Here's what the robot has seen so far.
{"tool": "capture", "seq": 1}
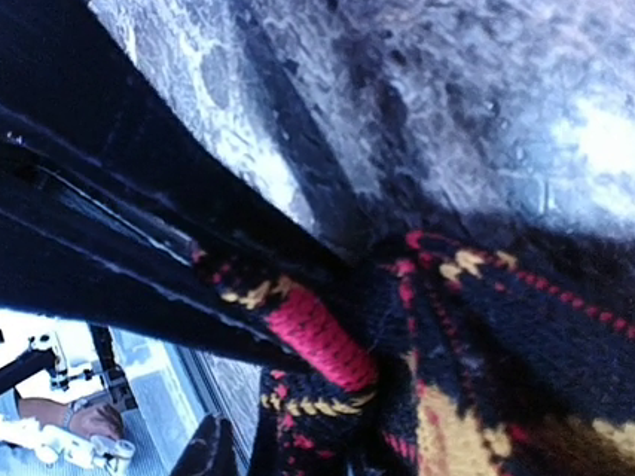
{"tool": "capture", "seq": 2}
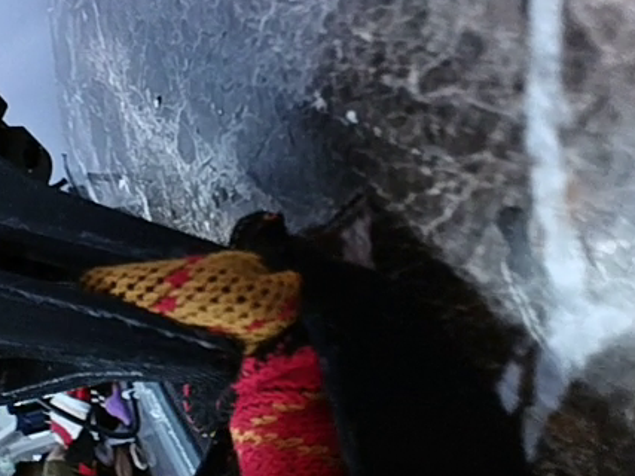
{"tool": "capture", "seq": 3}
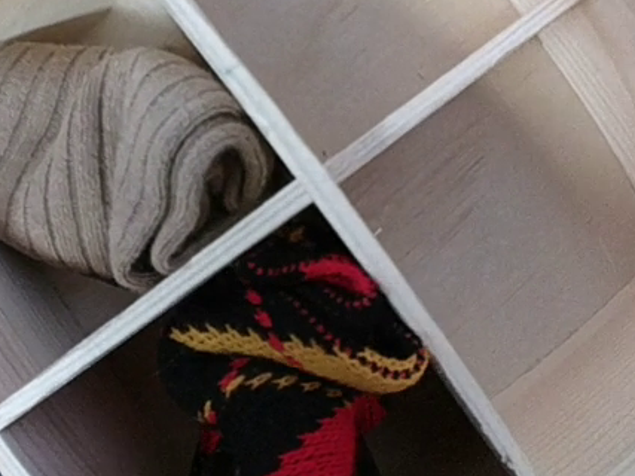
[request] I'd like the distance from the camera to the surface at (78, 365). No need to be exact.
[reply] Approx. 8 cm
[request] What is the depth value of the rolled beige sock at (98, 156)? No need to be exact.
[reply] Approx. 9 cm
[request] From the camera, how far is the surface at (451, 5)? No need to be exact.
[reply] Approx. 12 cm
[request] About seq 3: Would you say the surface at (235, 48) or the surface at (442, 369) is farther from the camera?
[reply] The surface at (235, 48)
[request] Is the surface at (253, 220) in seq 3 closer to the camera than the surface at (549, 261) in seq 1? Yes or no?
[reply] No
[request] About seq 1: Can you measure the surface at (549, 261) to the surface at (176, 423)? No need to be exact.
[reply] Approx. 33 cm
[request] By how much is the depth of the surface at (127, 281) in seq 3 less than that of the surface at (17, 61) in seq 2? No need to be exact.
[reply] 46 cm
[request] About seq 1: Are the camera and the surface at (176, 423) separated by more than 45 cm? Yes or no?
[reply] No
